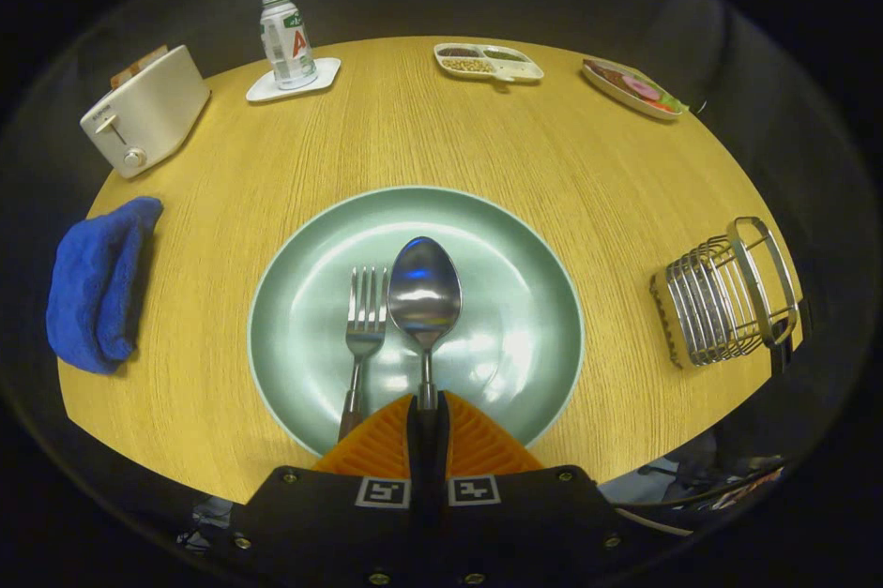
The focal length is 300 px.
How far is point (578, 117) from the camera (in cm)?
30.9
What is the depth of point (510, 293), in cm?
18.7
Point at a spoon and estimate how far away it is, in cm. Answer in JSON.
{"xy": [425, 285], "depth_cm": 15.8}
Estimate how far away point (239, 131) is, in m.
0.273
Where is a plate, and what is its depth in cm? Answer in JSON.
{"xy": [509, 353], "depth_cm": 17.2}
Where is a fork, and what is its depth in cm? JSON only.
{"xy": [367, 294], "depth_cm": 18.3}
